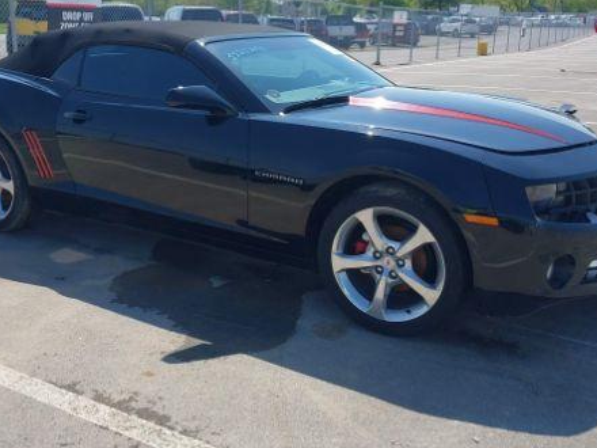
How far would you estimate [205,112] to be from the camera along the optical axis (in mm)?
4051

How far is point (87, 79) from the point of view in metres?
4.63

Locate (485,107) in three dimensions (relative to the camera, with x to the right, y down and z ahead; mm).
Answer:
(1067, -664, 4170)

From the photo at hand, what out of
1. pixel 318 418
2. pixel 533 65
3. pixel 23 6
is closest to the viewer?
pixel 318 418

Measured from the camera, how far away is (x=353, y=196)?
11.9 feet

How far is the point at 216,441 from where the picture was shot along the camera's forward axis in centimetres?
280

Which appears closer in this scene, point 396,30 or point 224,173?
point 224,173

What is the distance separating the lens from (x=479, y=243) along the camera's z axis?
333 centimetres

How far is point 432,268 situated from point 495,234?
410 mm

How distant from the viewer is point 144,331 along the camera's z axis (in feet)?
12.1

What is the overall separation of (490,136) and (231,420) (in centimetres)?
183

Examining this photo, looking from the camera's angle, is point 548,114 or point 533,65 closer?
point 548,114

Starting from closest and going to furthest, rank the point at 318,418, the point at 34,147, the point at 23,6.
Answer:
the point at 318,418 → the point at 34,147 → the point at 23,6

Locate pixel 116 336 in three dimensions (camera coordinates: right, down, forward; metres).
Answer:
(-0.90, 0.55, 3.65)

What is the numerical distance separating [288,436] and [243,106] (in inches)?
72.1

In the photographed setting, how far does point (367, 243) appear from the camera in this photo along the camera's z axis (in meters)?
3.71

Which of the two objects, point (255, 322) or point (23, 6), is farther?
point (23, 6)

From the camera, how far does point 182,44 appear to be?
423 centimetres

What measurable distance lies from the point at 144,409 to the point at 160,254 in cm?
188

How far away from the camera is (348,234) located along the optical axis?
370 cm

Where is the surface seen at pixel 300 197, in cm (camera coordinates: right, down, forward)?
(1, -14, 374)

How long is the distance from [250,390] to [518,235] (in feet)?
4.45

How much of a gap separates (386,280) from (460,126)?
86 centimetres
